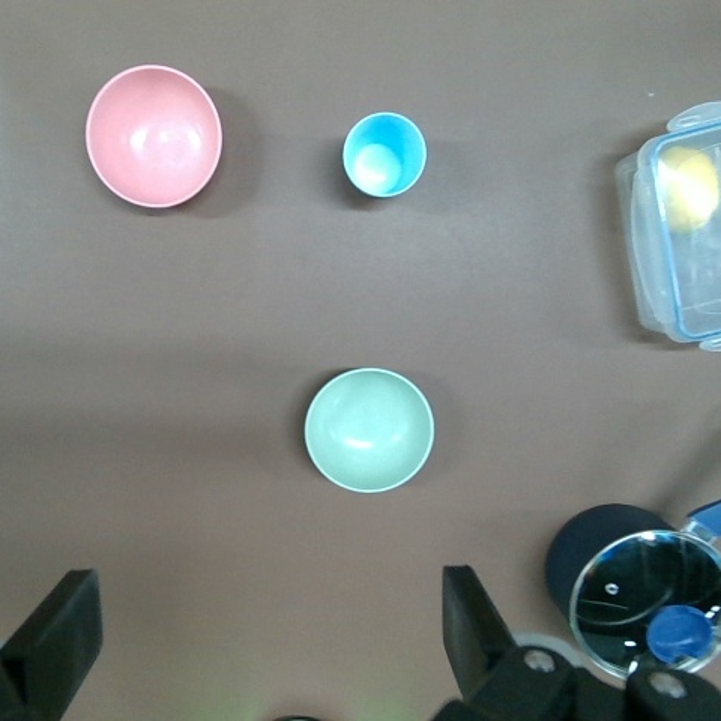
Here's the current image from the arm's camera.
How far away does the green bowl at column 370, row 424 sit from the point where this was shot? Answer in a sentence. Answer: The camera sees the green bowl at column 370, row 424 at a depth of 65.4 centimetres.
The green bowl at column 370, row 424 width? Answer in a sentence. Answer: The breadth of the green bowl at column 370, row 424 is about 13.9 centimetres.
